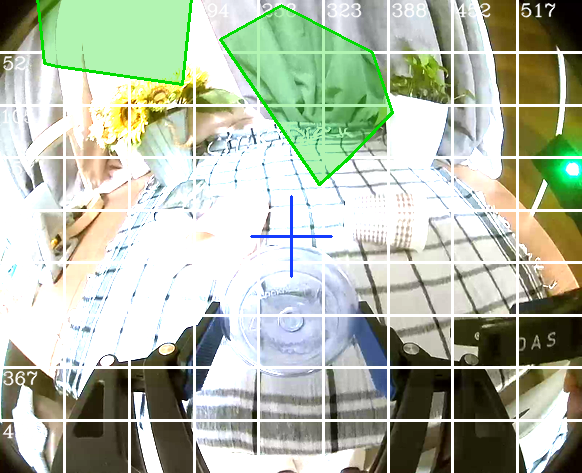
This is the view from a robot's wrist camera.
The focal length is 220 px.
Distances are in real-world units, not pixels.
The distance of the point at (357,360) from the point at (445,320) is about 10.1cm.
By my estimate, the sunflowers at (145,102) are 25.5cm from the camera.
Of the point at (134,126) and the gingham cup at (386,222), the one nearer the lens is the gingham cup at (386,222).
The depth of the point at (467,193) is 31.0cm.
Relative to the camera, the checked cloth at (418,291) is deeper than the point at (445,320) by 2.9cm.
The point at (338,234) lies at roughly 27.5cm from the camera.
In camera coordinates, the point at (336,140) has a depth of 50.6cm.
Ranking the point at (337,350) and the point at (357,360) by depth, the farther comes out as the point at (357,360).
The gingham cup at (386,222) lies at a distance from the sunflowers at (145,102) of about 40.2cm.
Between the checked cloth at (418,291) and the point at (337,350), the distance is 15.0cm.
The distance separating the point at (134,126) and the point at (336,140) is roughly 45.6cm.
